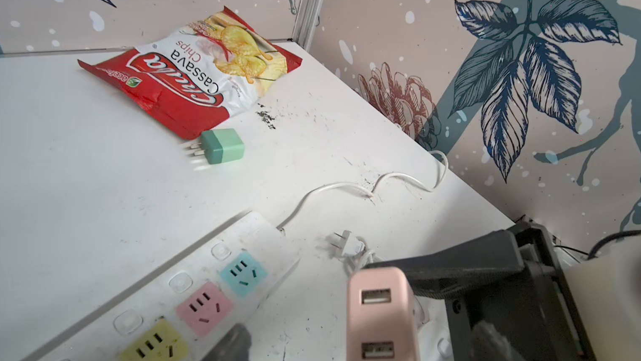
Starting above the pink plug, does the gripper need to move left in the image to reach the power strip?
yes
Tapping the power strip on its right side as the camera sees it: will that move the power strip away from the pink plug?
yes
From the camera's point of view, which way should the gripper move to reach the pink socket, right or left?
left
Dragging both straight at the camera, does the power strip reach it after the pink plug?
yes
Does reaching the pink socket with the camera take a longer move than reaching the pink plug?
yes
If the camera swivels sideways, in which direction, left or right, does the pink socket get centred before it is lost?
left
